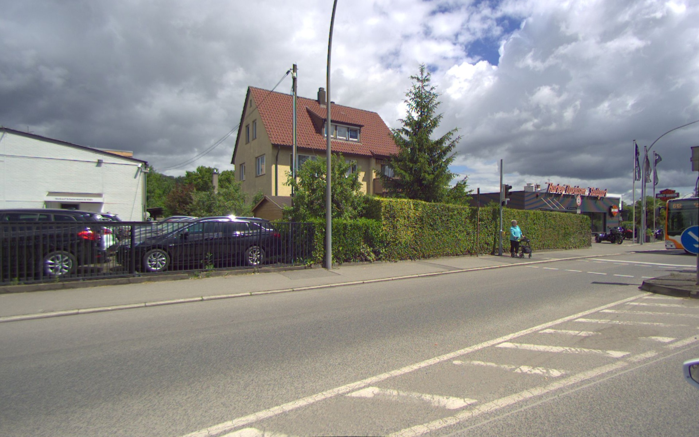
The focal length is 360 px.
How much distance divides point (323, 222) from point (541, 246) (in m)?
13.6

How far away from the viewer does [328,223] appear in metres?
11.2

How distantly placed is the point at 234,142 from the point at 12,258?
969 inches

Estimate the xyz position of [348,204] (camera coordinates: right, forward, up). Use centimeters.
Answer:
(-13, 1262, 56)

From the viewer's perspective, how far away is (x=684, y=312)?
5.95 metres

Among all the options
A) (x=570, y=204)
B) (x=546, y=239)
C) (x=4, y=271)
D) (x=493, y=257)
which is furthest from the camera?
(x=570, y=204)

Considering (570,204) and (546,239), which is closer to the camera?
(546,239)

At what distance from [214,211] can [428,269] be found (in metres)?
15.6

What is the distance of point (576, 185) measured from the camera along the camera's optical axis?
124 ft

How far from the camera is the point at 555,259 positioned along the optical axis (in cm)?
1464

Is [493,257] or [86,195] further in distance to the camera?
[86,195]

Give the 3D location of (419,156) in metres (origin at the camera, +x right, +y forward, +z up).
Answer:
(3.44, 18.38, 3.21)

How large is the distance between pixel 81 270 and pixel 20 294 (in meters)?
2.31

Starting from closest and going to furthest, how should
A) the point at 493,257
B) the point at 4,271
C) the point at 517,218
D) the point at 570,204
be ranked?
1. the point at 4,271
2. the point at 493,257
3. the point at 517,218
4. the point at 570,204

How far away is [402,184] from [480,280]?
31.5 ft

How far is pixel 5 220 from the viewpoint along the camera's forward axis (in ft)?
24.0

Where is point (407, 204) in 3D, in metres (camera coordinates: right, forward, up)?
(2.03, 13.21, 0.58)

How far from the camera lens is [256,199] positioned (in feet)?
70.6

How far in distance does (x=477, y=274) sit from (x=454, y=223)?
15.7 feet

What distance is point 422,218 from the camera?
1374cm

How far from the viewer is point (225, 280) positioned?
8.65 meters

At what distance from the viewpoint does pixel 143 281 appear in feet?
27.4

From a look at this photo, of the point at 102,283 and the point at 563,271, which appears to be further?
the point at 563,271
